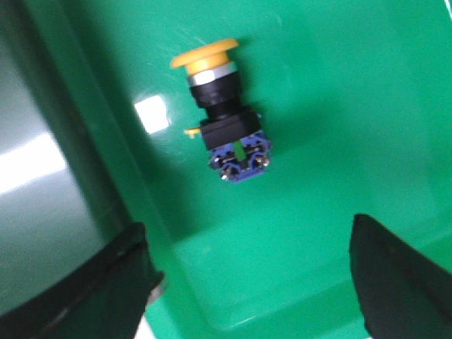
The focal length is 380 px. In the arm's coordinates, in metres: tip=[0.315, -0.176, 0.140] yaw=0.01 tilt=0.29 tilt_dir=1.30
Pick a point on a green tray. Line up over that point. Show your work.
Green tray: at (366, 63)
Spot straight below the gripper: (239, 186)
Offset right in the image ≈ 0.085 m
Offset up in the image ≈ 0.071 m
Image right, in the arm's axes = (cos(yaw), sin(yaw)) = (cos(0.01), sin(0.01)) = (1.000, 0.010)
Image up, in the arm's axes = (-sin(yaw), cos(yaw)) = (-0.010, 1.000)
Move = offset right × image right + offset up × image up = 0.085 × (1.000, 0.010) + 0.071 × (-0.010, 1.000) = (0.084, 0.072) m
Target = tip + move = (0.315, -0.176) + (0.084, 0.072) = (0.399, -0.104) m
Distance to move = √(0.084² + 0.072²) = 0.111 m
Lined up before the move (within 0.02 m)? 0.111 ≥ 0.02, so no
